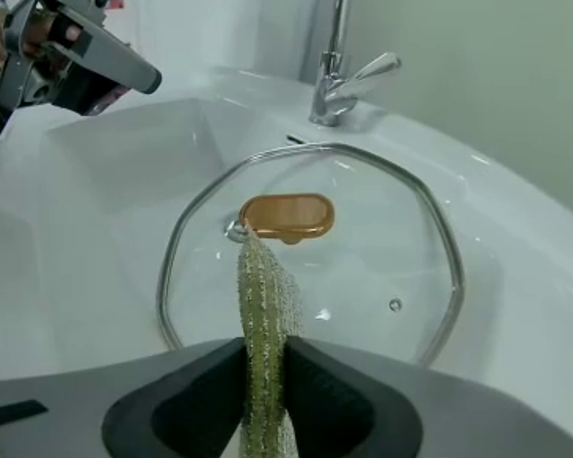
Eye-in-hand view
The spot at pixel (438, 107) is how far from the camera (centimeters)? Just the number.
38.5
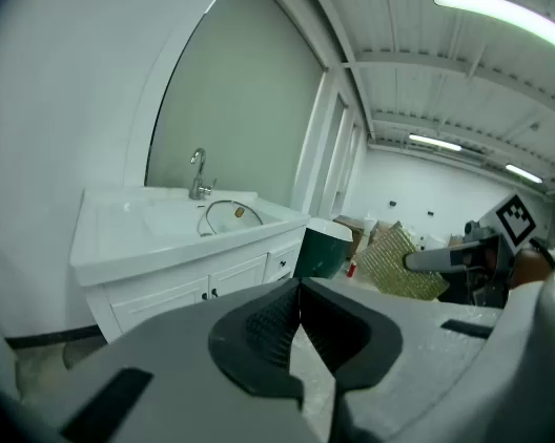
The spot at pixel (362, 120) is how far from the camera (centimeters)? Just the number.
273.1
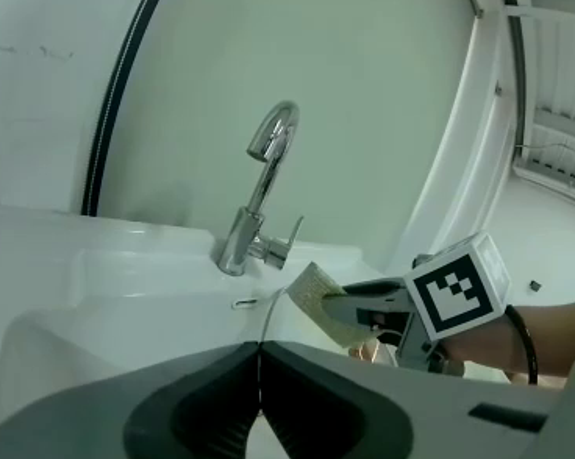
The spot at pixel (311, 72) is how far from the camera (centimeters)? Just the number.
56.1
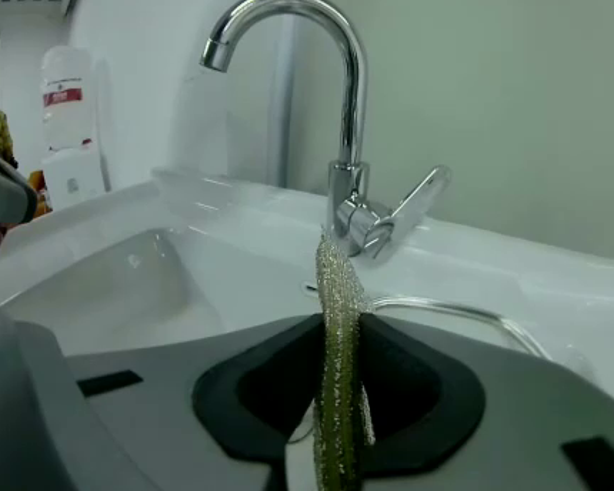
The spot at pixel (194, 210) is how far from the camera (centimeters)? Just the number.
36.5
